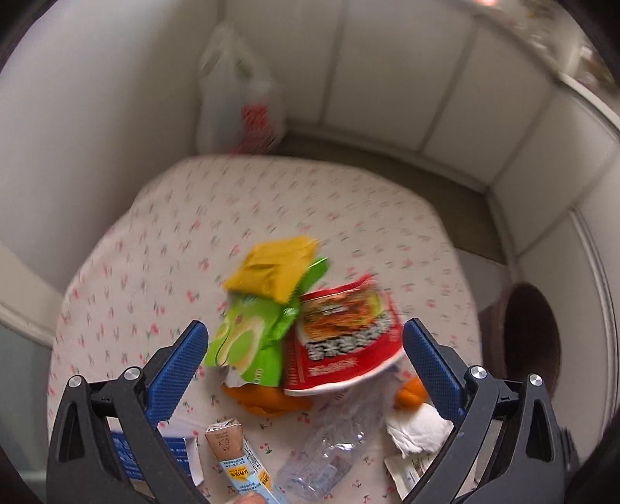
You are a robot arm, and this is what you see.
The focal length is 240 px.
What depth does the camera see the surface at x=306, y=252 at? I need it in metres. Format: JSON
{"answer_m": 0.192}
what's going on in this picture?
a gripper is held open over a cluttered table with a pile of food packets, a clear plastic bottle, some boxes and a crumpled white tissue.
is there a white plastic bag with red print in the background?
yes, there's one by the wall behind the table.
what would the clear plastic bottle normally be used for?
holding water or other drinks
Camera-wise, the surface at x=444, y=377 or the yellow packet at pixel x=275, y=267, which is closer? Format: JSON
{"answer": "surface at x=444, y=377"}
